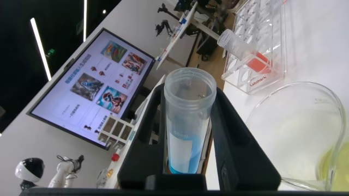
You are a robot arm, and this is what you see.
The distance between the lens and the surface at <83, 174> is 265 cm.
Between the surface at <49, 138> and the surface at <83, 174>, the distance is 74 cm.
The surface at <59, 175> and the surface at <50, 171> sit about 171 cm from each other.
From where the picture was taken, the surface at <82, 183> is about 261 cm away.
